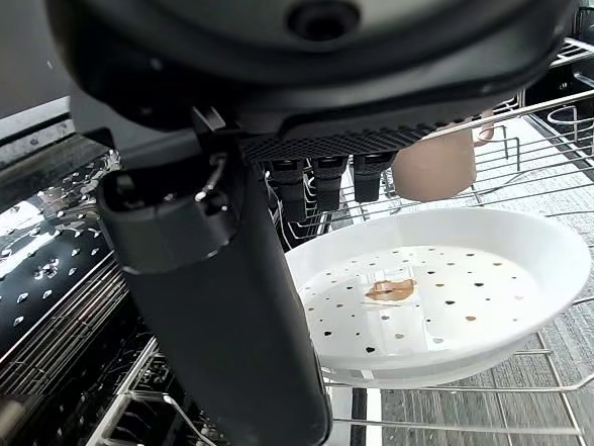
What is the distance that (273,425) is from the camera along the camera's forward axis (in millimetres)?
79

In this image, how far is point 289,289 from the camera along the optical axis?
0.08 metres

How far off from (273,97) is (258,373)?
61 millimetres

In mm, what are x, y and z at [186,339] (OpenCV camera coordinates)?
(-24, 25, 65)

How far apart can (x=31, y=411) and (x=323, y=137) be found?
210mm

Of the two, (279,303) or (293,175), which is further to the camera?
(293,175)

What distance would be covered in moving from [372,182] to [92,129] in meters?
0.13

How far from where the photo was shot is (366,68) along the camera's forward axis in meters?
0.05

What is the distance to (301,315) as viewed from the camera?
8.2 cm

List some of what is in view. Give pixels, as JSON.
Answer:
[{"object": "white plate", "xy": [442, 300]}, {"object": "beige cup", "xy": [432, 165]}]

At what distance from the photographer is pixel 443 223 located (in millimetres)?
245

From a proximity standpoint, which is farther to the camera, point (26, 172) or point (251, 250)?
point (26, 172)

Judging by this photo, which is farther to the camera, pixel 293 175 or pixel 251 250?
pixel 293 175

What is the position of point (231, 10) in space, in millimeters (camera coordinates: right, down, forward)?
(-9, -29, 42)

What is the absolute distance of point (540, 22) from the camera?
1.75 inches

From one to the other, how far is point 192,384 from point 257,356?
0.02 m

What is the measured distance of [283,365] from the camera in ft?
0.24

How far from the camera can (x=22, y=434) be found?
149 mm
